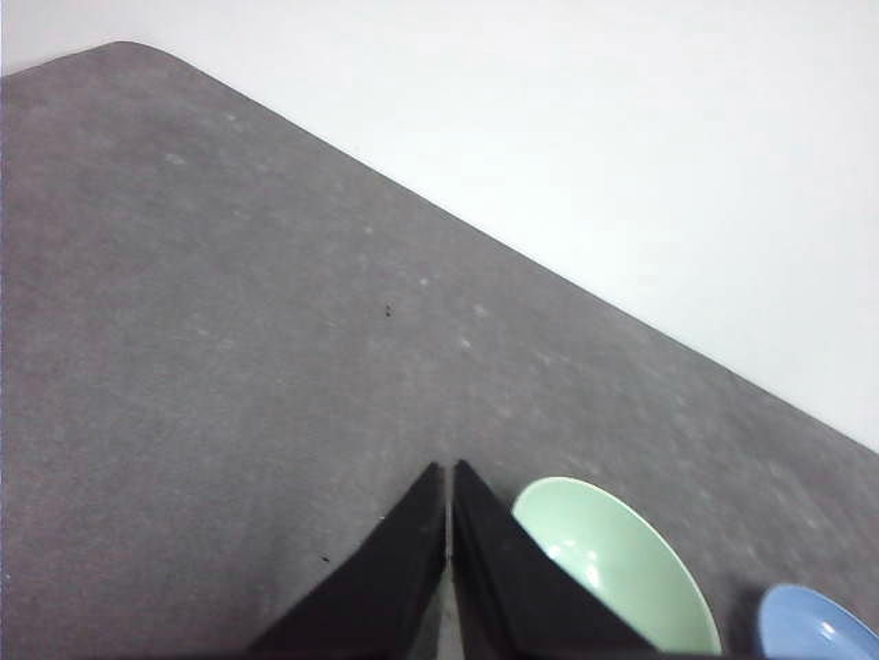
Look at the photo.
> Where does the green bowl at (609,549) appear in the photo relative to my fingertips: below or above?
below
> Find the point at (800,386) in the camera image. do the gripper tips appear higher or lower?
lower
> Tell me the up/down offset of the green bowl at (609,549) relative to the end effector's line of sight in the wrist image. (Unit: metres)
0.194 metres down
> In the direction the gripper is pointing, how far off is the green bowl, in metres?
0.214 metres
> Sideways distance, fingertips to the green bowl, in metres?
0.099 metres to the right
